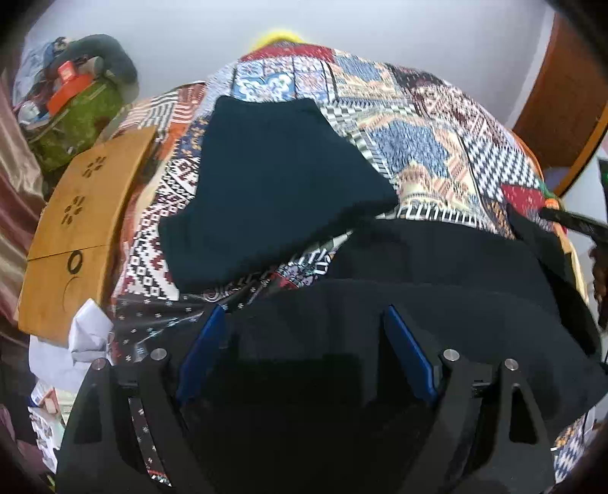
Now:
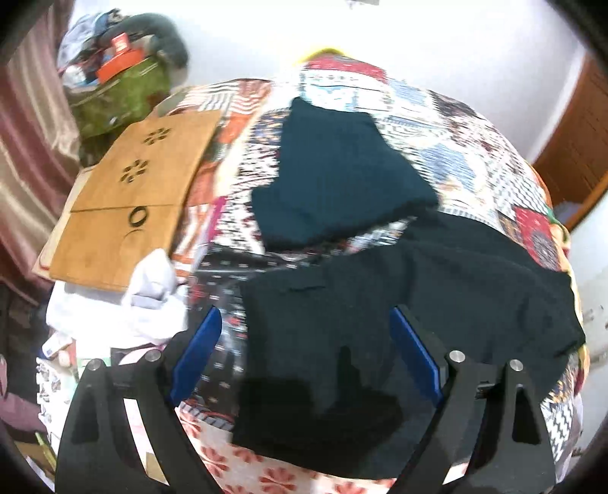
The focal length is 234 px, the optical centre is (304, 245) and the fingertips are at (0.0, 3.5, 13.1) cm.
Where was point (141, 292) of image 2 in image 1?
[79, 348]
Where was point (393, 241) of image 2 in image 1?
[327, 267]
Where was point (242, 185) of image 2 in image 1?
[152, 216]
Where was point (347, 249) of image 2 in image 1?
[275, 280]
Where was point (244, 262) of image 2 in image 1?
[158, 311]
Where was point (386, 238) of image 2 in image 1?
[323, 264]
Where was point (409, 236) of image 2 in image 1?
[344, 262]
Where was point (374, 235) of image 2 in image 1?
[311, 258]
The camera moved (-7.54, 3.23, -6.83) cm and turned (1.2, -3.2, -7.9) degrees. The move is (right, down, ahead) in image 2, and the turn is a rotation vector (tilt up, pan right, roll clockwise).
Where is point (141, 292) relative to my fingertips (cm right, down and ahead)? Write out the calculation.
Same point in image 1: (79, 348)
Lens distortion: too large to triangulate
Estimated depth ≈ 24.8 cm
Right of the camera ≈ -21.6 cm
Down from the camera ≈ 6.2 cm
Offset = (right, down, depth) - fingertips = (-21.6, 6.2, 24.8) - (0.0, 3.5, 13.1) = (-21.6, 2.7, 11.7) cm
Between the fingers? no
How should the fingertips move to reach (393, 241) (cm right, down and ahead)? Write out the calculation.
Same point in image 1: (327, 267)
Lens distortion: too large to triangulate
Estimated depth ≈ 28.3 cm
Right of the camera ≈ 11.3 cm
Down from the camera ≈ -0.5 cm
Offset = (right, down, depth) - fingertips = (11.3, -0.5, 28.3) - (0.0, 3.5, 13.1) = (11.3, -4.0, 15.2) cm
Between the fingers? no
